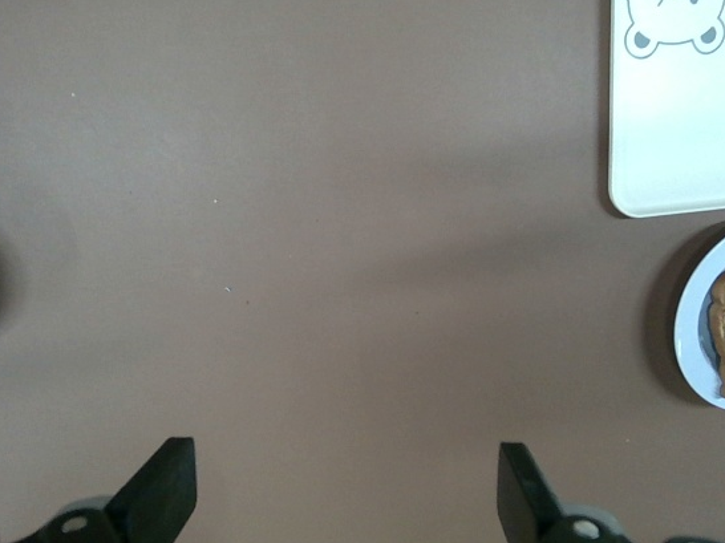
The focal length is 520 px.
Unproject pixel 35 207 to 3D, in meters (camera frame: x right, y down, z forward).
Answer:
(-0.296, -0.058, 0.473)

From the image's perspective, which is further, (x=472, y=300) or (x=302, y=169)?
(x=472, y=300)

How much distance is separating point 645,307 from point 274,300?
39.9 centimetres

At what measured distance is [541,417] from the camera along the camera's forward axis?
56.6 centimetres

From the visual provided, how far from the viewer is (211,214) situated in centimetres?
48.8

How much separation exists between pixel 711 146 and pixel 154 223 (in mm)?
560

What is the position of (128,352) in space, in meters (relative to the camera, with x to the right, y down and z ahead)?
(-0.229, 0.079, 0.509)

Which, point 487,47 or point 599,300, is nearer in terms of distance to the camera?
point 487,47

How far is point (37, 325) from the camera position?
49.6 cm

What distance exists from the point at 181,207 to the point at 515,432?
1.391ft

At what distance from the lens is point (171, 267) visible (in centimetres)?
49.6

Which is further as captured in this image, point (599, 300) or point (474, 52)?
point (599, 300)

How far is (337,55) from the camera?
0.47 m

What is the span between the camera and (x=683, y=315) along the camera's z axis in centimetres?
52.0

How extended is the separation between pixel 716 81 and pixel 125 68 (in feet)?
1.85

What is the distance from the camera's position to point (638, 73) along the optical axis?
1.618 feet

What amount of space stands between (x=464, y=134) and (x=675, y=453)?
0.46 m

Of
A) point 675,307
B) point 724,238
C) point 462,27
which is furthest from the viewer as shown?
point 675,307

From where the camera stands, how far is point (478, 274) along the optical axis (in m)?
0.52

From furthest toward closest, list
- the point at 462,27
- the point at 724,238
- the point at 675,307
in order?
the point at 675,307, the point at 724,238, the point at 462,27

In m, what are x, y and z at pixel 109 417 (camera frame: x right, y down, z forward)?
(-0.254, 0.147, 0.522)

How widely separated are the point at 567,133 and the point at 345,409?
0.36 metres

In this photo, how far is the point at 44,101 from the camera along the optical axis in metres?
0.46
